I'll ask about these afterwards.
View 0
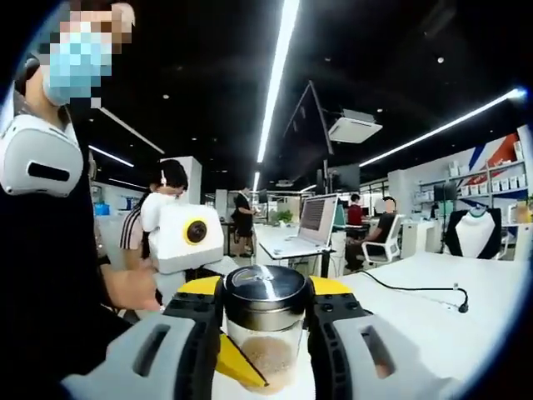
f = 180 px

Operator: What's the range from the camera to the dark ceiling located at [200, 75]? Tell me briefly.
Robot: Roughly 2.04m from the viewpoint.
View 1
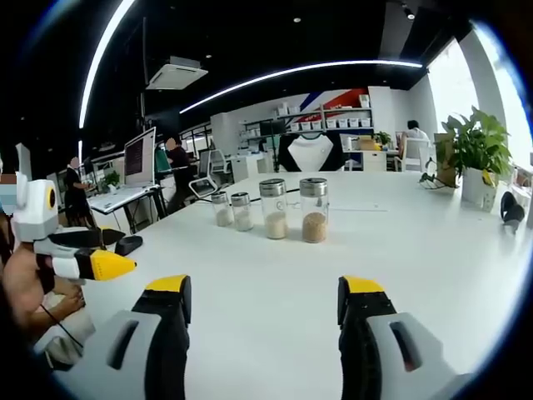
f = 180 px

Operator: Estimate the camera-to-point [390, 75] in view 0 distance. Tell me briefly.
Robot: I'd estimate 1.62m.
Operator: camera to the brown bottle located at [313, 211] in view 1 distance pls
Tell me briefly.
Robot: The depth is 0.33m.
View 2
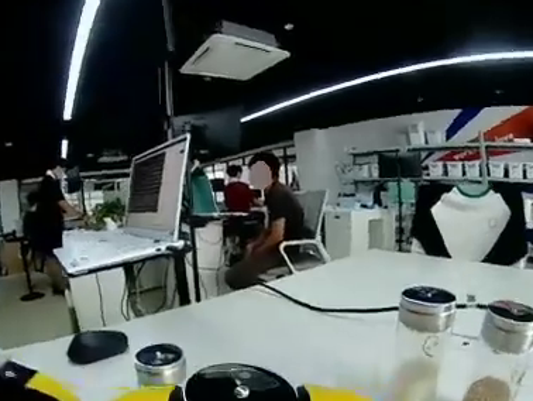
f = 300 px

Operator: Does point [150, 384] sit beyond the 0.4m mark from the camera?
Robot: No
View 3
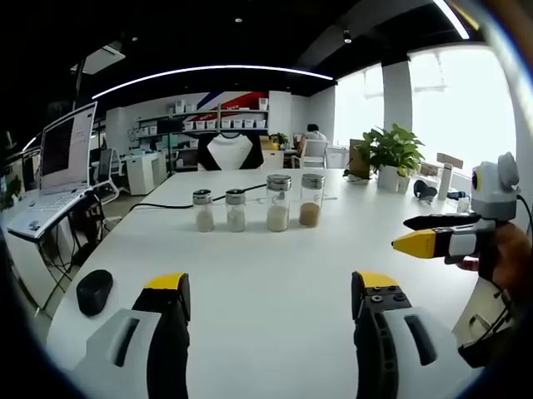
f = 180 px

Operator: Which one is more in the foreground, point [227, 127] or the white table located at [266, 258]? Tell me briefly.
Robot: Closer: the white table located at [266, 258]
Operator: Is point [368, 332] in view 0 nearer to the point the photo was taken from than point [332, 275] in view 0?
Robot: Yes
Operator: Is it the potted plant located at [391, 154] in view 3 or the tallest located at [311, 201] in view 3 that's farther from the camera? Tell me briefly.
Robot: My answer is the potted plant.
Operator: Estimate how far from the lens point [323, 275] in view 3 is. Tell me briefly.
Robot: Maybe 0.27m.
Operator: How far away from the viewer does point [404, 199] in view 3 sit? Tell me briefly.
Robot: I'd say 0.67m.
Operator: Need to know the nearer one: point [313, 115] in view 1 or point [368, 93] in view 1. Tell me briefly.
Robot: Point [368, 93] in view 1 is nearer the lens.
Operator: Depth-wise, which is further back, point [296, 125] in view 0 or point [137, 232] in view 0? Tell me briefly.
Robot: That's point [296, 125] in view 0.
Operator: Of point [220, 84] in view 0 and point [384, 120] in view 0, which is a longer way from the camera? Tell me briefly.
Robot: That would be point [384, 120] in view 0.
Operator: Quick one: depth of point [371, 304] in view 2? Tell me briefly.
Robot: Close to 0.54m.
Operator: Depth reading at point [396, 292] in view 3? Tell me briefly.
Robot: Its depth is about 0.07m.
